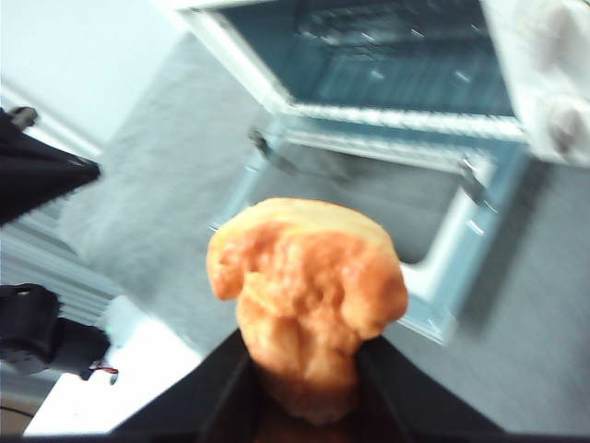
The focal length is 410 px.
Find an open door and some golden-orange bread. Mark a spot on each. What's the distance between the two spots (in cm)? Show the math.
Open door: at (434, 276), depth ≈ 31.3 cm
Golden-orange bread: at (310, 285), depth ≈ 8.4 cm
Offset in the image plane ≈ 10.2 cm
Depth offset = 31.3 - 8.4 = 22.9 cm
Distance = sqrt(offset in the image plane^2 + depth offset^2) = sqrt(10.2^2 + 22.9^2) = 25.1 cm
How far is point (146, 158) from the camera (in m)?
0.736
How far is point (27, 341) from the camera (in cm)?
44.5
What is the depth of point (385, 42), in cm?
47.2
